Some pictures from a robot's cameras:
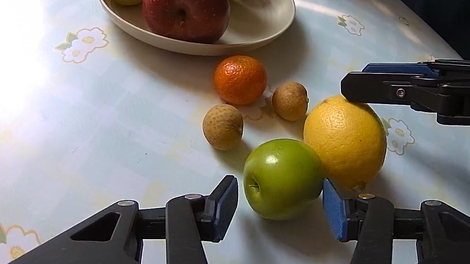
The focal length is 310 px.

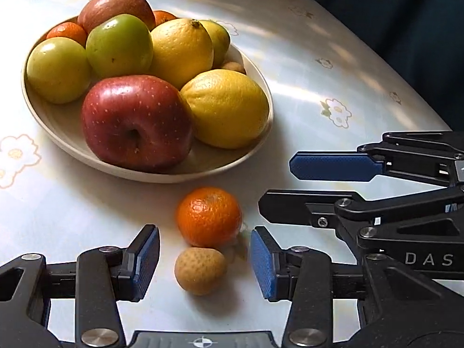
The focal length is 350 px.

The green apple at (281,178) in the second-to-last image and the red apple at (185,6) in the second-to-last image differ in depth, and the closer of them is the green apple.
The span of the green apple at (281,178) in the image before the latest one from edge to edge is 41 mm.
